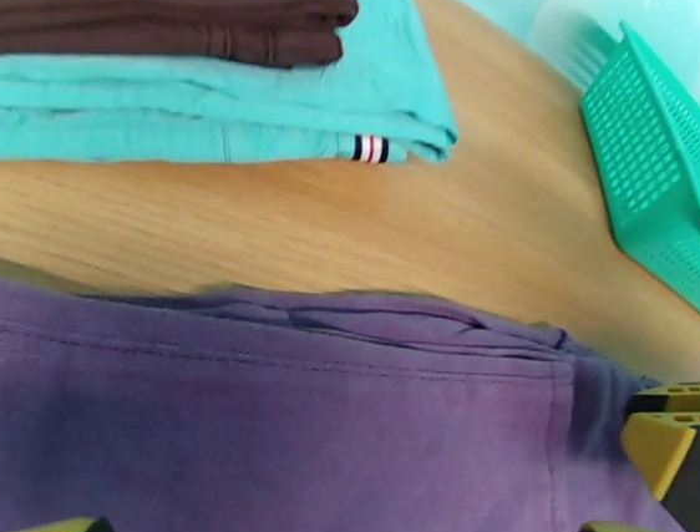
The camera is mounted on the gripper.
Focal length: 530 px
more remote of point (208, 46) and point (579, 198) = point (579, 198)
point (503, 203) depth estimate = 0.336 m
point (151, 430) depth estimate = 0.155 m
